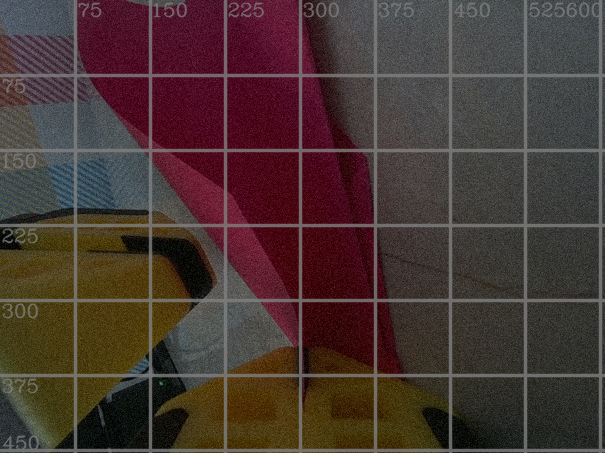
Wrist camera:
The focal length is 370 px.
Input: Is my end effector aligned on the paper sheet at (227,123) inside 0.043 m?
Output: nope
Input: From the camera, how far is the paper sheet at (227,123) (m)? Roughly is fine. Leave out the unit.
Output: 0.09
